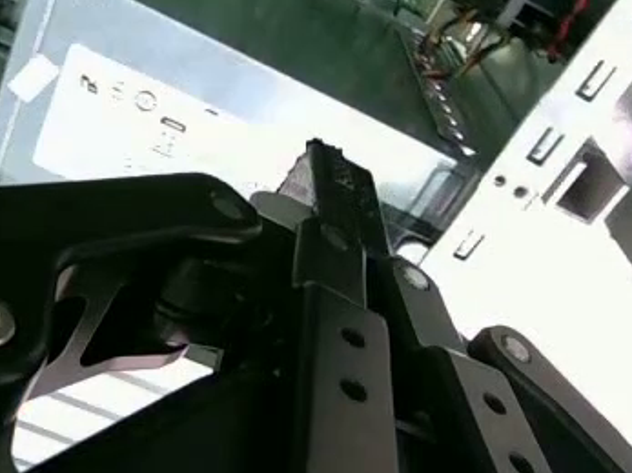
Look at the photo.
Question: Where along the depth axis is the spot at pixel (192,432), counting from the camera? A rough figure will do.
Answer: Roughly 78 mm.

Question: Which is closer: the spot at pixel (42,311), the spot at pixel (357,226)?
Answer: The spot at pixel (42,311).

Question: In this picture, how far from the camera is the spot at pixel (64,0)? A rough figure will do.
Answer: Roughly 197 mm.

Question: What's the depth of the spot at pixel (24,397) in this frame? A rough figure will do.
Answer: Roughly 76 mm.

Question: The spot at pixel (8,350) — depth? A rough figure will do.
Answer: Roughly 73 mm.

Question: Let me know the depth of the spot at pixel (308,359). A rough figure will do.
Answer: Roughly 87 mm.

